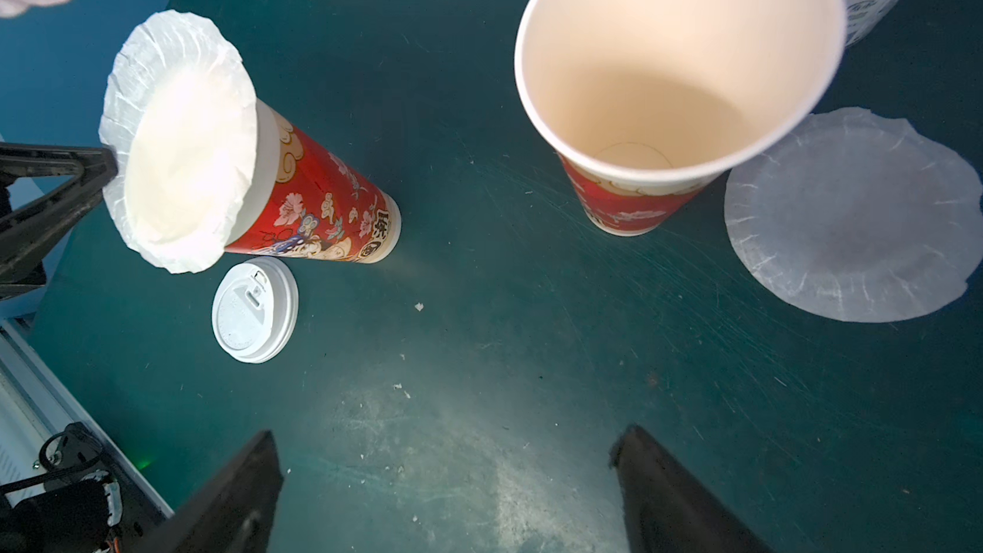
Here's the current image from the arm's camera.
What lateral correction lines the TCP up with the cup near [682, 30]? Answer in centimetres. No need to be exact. 9 centimetres right or so.
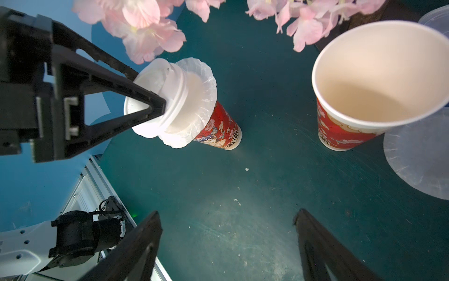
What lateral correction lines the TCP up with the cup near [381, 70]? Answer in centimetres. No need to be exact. 15 centimetres right or so.
